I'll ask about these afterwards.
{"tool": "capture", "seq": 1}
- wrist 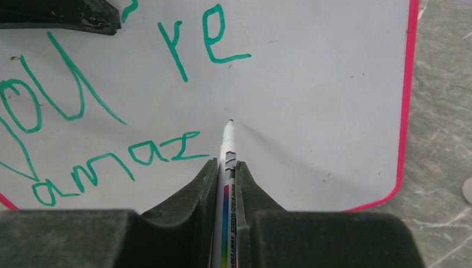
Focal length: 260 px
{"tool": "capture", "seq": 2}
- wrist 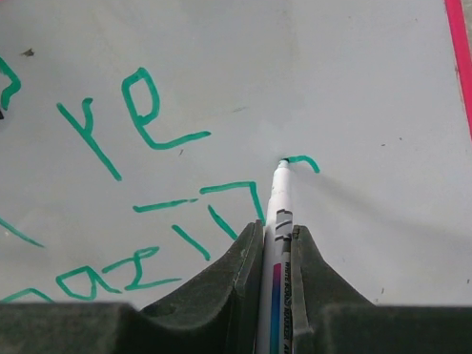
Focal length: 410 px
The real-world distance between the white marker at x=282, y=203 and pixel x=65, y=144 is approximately ten centimetres.
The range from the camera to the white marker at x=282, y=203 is sixteen centimetres.
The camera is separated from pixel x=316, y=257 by eleven centimetres.
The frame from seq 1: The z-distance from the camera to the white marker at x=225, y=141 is sixteen centimetres.
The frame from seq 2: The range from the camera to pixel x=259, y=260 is twelve centimetres.
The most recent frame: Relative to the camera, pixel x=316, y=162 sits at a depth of nineteen centimetres.
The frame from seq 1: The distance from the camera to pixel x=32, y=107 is seventeen centimetres.
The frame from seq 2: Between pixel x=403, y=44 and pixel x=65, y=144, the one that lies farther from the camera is pixel x=65, y=144.
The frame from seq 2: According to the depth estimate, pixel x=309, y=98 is seventeen centimetres from the camera.
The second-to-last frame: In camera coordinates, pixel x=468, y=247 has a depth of twenty-six centimetres.
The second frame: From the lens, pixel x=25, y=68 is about seventeen centimetres away.
